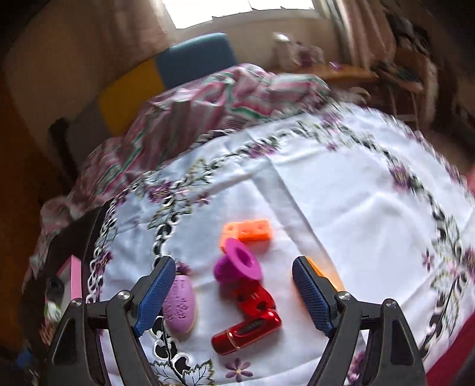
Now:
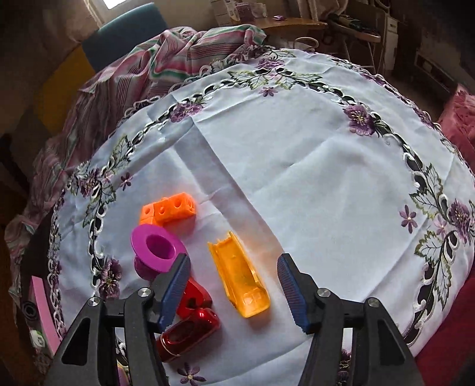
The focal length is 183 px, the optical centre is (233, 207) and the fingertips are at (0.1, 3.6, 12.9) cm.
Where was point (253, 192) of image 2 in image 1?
[317, 229]
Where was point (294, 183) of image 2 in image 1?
[348, 226]
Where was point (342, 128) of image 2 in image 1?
[386, 185]
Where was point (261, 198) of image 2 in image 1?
[323, 234]
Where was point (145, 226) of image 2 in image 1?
[232, 240]
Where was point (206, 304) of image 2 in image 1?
[272, 308]
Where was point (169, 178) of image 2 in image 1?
[247, 205]
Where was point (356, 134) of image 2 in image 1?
[396, 192]
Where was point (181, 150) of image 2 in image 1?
[259, 185]
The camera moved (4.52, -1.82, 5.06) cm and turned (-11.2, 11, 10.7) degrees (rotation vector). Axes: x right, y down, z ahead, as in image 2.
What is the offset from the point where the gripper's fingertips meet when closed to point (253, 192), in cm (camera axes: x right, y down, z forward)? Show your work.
In image 1: (317, 229)
Lens distortion: too large to triangulate
Depth ≈ 17.9 cm
Right of the camera = (x − centre x) × depth / focal length = (253 − 233) × 17.9 / 183 = 2.0 cm
Down from the camera = (y − centre y) × depth / focal length = (192 − 207) × 17.9 / 183 = -1.5 cm
Offset = (right, down, depth) − fingertips = (2.0, -1.5, 17.9) − (0.1, 3.6, 12.9) = (1.9, -5.1, 5.0) cm
Is that point where the fingertips would close? no
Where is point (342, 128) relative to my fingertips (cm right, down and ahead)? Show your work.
In image 1: (386, 185)
Lens distortion: too large to triangulate
Depth ≈ 18.6 cm
Right of the camera ≈ 13.9 cm
Down from the camera ≈ -10.1 cm
Offset = (right, down, depth) − fingertips = (13.9, -10.1, 18.6) − (0.1, 3.6, 12.9) = (13.8, -13.7, 5.7) cm
Is that point where the fingertips would close? no
